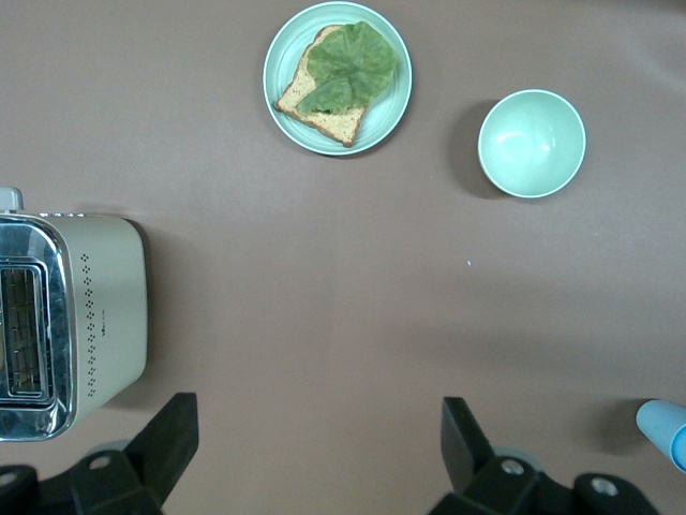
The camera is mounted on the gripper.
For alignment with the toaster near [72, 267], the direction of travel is left.
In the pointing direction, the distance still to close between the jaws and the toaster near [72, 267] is 29.5 cm.
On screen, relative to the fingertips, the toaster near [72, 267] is higher.
